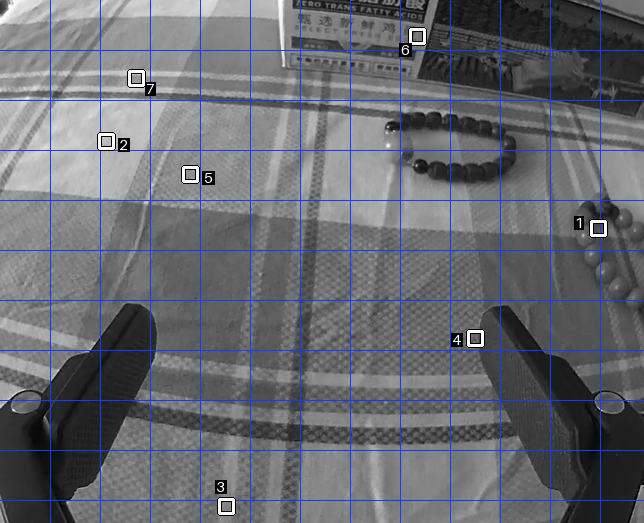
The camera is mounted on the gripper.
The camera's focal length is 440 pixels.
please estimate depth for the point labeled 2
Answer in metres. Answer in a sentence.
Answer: Its depth is about 0.215 metres.
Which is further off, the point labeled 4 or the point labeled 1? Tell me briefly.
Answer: The point labeled 1.
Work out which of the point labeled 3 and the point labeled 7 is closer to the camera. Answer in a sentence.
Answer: The point labeled 3 is nearer the lens.
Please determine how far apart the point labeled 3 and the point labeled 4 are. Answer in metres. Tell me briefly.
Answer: Somewhere around 0.118 metres.
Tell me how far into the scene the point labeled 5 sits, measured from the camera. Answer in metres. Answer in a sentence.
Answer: The depth is 0.210 metres.
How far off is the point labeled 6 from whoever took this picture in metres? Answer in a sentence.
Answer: I'd say 0.230 metres.
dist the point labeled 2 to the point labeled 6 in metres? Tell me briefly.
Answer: approx 0.188 metres
